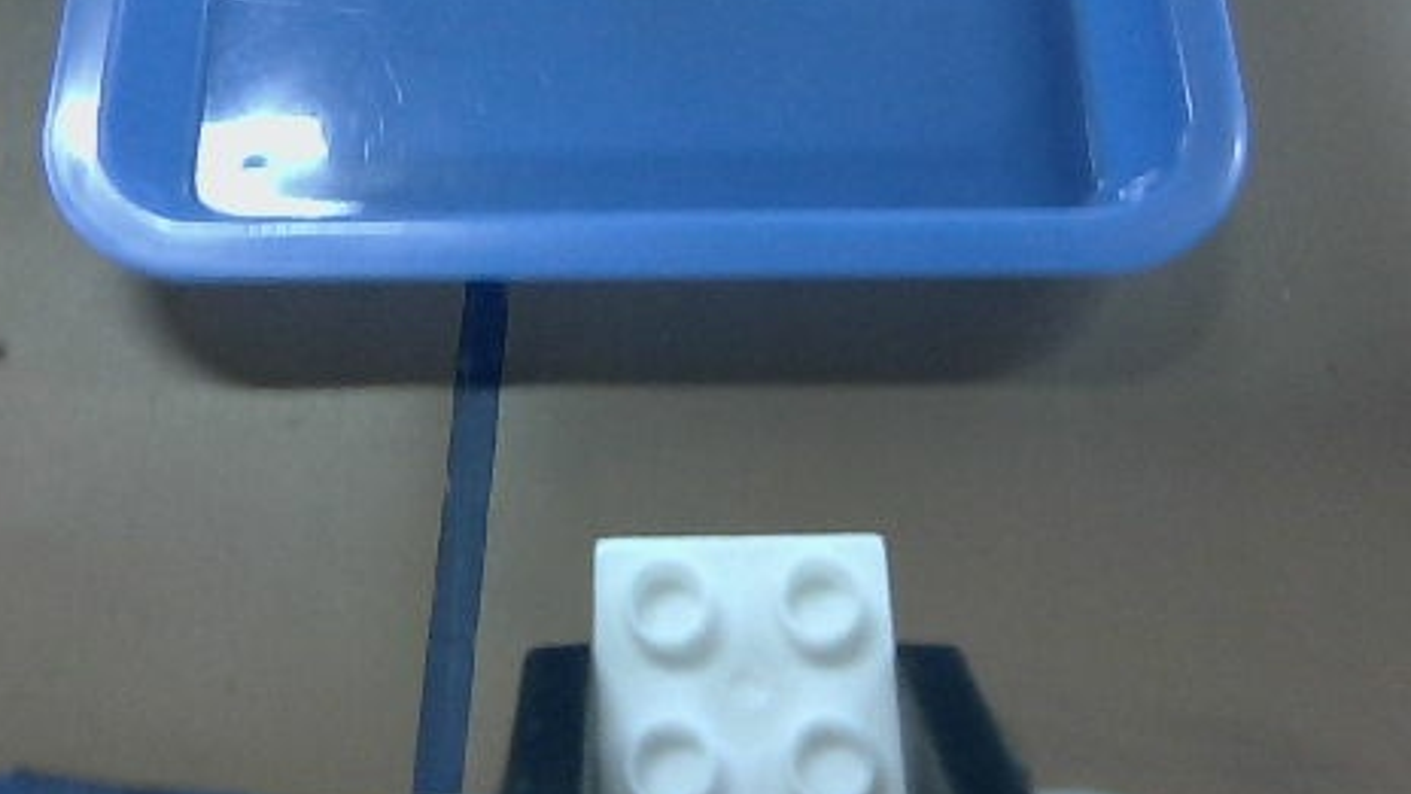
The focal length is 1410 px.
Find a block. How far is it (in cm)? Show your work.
Location: (743, 652)
Edge pixels: (594, 701), (895, 701)
Size in pixels = 895 - 594 = 301 px
Actual size ≈ 3.1 cm
Depth = focal length × actual size / size in pixels = 1410 × 3.1 / 301 = 14.5 cm
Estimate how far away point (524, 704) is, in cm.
14.4
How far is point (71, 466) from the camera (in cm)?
31.1
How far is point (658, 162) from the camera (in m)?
0.34
